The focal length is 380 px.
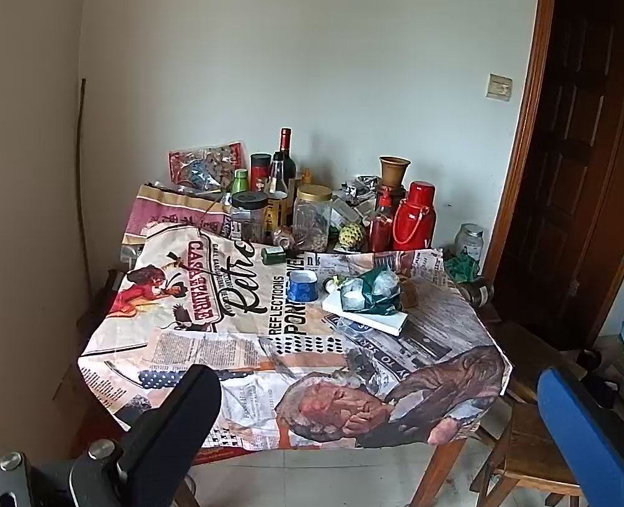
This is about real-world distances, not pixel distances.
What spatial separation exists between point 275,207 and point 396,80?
556 mm

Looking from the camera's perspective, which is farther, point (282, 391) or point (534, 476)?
point (534, 476)

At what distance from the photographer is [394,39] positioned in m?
1.027

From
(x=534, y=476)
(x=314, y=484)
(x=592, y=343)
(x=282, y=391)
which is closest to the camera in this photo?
(x=282, y=391)

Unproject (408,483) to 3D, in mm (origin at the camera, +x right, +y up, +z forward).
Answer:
(302, -792, 1109)

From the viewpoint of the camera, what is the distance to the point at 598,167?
151.3 cm

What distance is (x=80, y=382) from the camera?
1.142m

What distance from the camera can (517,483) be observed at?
0.664m

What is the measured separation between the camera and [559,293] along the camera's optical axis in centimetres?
186.3

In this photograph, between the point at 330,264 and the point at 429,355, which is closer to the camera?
the point at 429,355

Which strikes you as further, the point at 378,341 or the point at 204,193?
the point at 204,193

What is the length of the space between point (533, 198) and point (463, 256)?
1207 mm

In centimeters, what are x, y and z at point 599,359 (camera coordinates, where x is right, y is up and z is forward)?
(144.9, -55.1, 148.8)

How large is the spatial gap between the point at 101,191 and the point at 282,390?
1.038m

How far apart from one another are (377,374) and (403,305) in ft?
0.685

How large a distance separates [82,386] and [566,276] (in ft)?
7.898

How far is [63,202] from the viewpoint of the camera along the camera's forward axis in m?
1.083

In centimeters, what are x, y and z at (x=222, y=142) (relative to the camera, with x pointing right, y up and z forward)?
(-29.7, 35.3, 116.9)

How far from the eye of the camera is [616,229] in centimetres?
143.7

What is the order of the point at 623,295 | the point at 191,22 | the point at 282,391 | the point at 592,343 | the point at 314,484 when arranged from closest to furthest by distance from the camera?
the point at 282,391, the point at 191,22, the point at 314,484, the point at 623,295, the point at 592,343

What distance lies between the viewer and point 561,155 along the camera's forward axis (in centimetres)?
175.8

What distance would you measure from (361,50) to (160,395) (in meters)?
1.056

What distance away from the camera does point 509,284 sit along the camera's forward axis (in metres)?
2.251
